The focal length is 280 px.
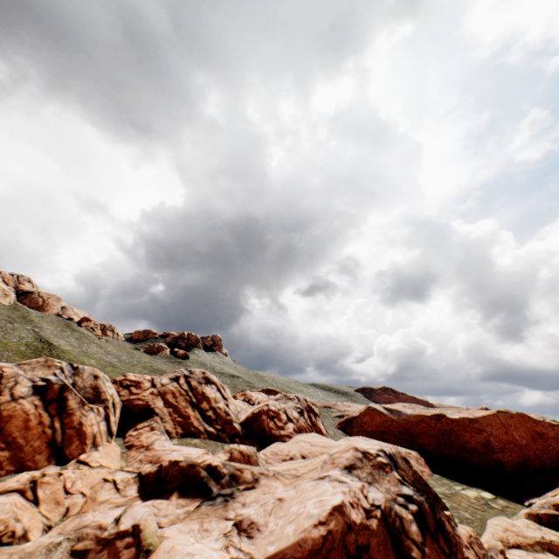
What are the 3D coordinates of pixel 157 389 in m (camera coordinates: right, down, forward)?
(-14.58, 13.22, 33.44)

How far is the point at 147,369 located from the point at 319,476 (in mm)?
50905

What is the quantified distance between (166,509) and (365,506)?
11656mm

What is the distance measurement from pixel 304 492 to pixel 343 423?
38763 mm

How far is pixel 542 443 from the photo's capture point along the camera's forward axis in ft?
145

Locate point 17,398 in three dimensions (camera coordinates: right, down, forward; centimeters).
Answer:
(-1869, 849, 1991)

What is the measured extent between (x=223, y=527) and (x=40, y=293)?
84103mm

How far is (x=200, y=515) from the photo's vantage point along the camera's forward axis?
55.3 feet

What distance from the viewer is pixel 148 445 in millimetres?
25016

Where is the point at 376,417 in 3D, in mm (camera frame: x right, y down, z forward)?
(16499, 23667, 47781)

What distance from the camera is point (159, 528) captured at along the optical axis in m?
15.2

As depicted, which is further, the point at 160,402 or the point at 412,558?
the point at 160,402

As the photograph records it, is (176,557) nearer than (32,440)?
Yes

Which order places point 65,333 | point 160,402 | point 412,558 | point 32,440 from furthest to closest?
point 65,333, point 160,402, point 32,440, point 412,558

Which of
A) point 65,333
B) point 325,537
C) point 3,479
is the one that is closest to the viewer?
point 325,537

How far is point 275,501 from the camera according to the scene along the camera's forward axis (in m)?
16.7

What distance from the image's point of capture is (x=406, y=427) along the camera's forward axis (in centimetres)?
4634

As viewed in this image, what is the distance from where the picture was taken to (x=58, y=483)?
16578 mm

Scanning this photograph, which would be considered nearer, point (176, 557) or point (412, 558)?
point (176, 557)

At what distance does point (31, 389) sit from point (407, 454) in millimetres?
42035

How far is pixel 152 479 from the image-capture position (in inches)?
769

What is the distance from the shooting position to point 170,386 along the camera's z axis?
114 ft

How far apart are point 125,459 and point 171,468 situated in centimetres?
687
